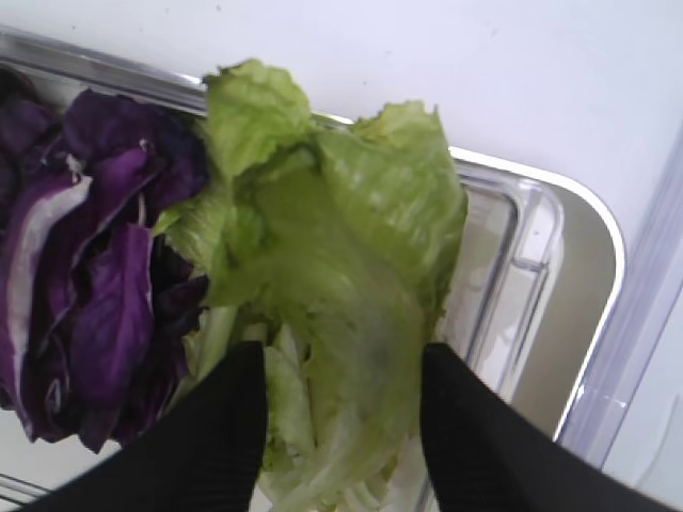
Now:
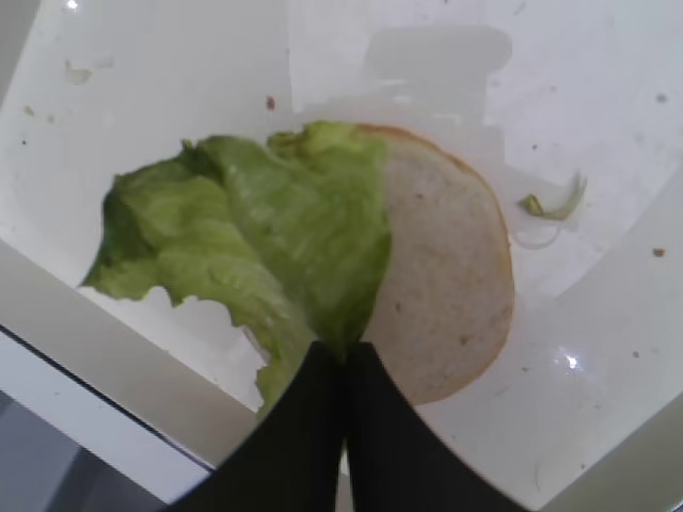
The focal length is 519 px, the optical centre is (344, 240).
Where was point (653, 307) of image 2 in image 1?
out of view
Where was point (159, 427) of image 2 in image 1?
out of view
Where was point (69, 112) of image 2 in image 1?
out of view
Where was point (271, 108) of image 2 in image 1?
out of view
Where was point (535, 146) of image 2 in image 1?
out of view
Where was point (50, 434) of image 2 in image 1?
out of view
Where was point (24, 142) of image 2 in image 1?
out of view
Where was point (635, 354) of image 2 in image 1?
out of view
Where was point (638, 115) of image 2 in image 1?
out of view
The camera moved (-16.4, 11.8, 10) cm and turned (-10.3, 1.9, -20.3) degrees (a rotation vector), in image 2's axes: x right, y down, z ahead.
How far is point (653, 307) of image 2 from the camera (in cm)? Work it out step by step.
Match in image 1: out of view, so can't triangulate
Estimated depth ≈ 15.9 cm
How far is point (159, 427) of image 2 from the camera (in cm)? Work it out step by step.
Match in image 1: out of view, so can't triangulate
Estimated depth ≈ 17.8 cm
